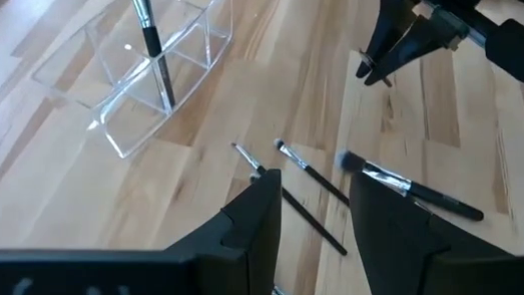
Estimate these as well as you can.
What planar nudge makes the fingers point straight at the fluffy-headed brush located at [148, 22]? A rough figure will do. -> Slide 14 cm left and 5 cm up.
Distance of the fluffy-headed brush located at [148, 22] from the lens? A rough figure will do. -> 28 cm, roughly.
